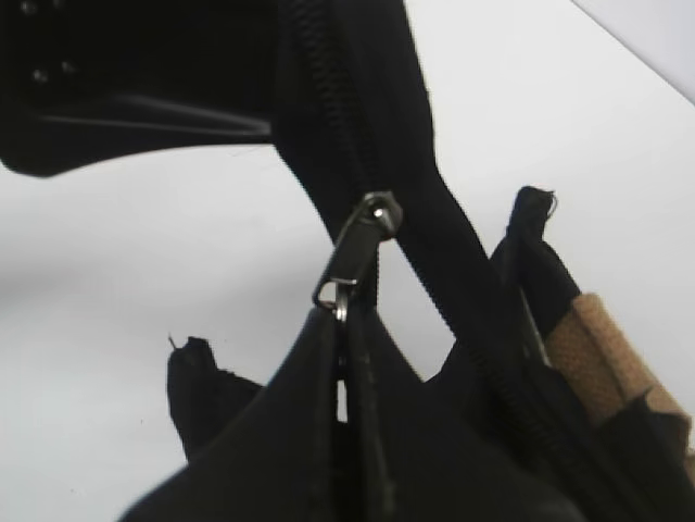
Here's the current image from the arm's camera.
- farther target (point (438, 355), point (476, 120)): Point (476, 120).
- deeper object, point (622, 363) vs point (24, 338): Point (24, 338).
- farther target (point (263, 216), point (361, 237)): Point (263, 216).
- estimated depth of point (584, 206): 36.4 cm.
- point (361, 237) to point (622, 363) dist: 7.1 cm.
